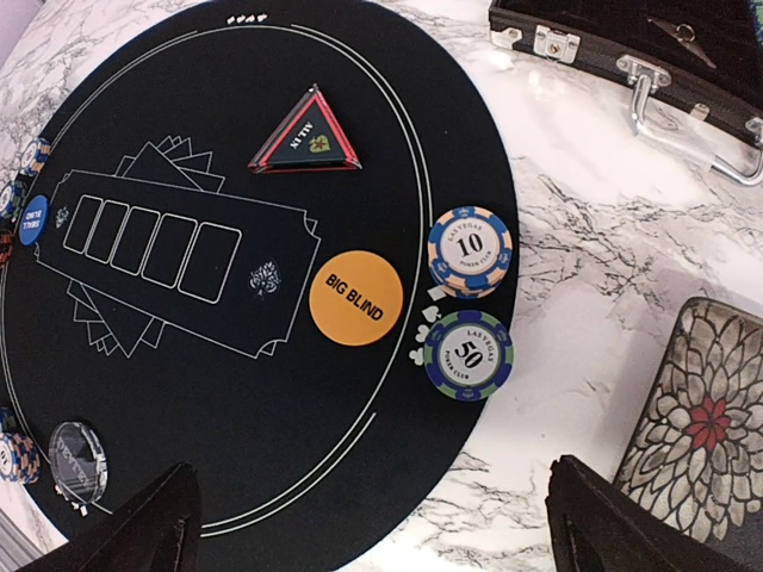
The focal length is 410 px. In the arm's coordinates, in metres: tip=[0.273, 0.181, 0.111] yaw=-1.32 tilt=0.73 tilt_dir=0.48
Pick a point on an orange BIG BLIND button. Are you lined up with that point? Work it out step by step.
Orange BIG BLIND button: pixel (355, 291)
Spot straight below the gripper: (415, 439)
Offset right in the image ≈ -0.028 m
Offset up in the image ≈ 0.074 m
Image right, in the arm's axes = (cos(yaw), sin(yaw)) = (cos(-1.32), sin(-1.32)) = (0.248, -0.969)
Image up, in the arm's axes = (-sin(yaw), cos(yaw)) = (0.969, 0.248)
Move = offset right · image right + offset up · image up = -0.028 · (0.248, -0.969) + 0.074 · (0.969, 0.248) = (0.065, 0.045) m
Target = tip + move = (0.273, 0.181) + (0.065, 0.045) = (0.338, 0.226) m
Distance to move = √(0.065² + 0.045²) = 0.079 m
Lined up (within 0.02 m)? 0.079 ≥ 0.02, so no
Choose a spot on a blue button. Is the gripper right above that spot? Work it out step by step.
Blue button: pixel (36, 213)
Spot straight below the gripper: (415, 439)
Offset right in the image ≈ -0.332 m
Offset up in the image ≈ 0.162 m
Image right, in the arm's axes = (cos(yaw), sin(yaw)) = (cos(-1.32), sin(-1.32)) = (0.248, -0.969)
Image up, in the arm's axes = (-sin(yaw), cos(yaw)) = (0.969, 0.248)
Move = offset right · image right + offset up · image up = -0.332 · (0.248, -0.969) + 0.162 · (0.969, 0.248) = (0.075, 0.362) m
Target = tip + move = (0.273, 0.181) + (0.075, 0.362) = (0.348, 0.543) m
Distance to move = √(0.075² + 0.362²) = 0.370 m
Lined up (within 0.02 m)? 0.370 ≥ 0.02, so no
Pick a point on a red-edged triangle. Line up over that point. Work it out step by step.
Red-edged triangle: pixel (308, 142)
Spot straight below the gripper: (415, 439)
Offset right in the image ≈ -0.057 m
Offset up in the image ≈ 0.166 m
Image right, in the arm's axes = (cos(yaw), sin(yaw)) = (cos(-1.32), sin(-1.32)) = (0.248, -0.969)
Image up, in the arm's axes = (-sin(yaw), cos(yaw)) = (0.969, 0.248)
Move = offset right · image right + offset up · image up = -0.057 · (0.248, -0.969) + 0.166 · (0.969, 0.248) = (0.147, 0.096) m
Target = tip + move = (0.273, 0.181) + (0.147, 0.096) = (0.420, 0.277) m
Distance to move = √(0.147² + 0.096²) = 0.176 m
Lined up before moving (within 0.02 m)? 0.176 ≥ 0.02, so no
